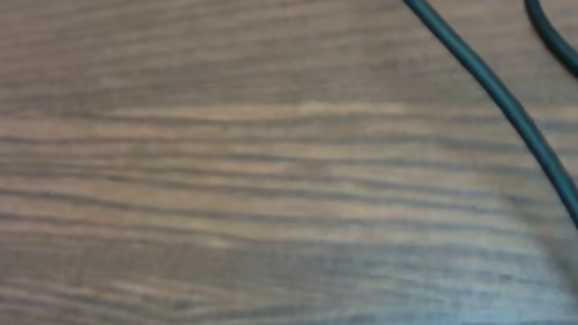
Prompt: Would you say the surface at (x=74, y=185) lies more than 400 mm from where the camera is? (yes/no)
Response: no

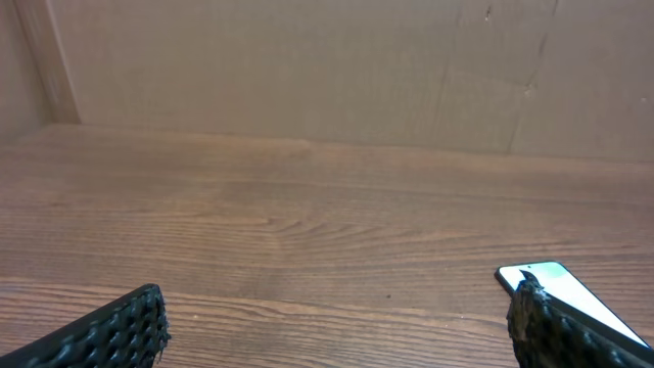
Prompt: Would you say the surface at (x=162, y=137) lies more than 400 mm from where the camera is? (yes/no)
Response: yes

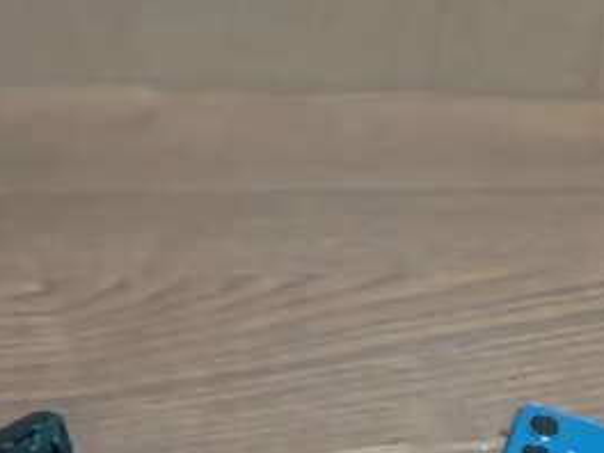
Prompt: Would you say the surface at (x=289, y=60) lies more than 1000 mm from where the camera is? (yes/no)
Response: no

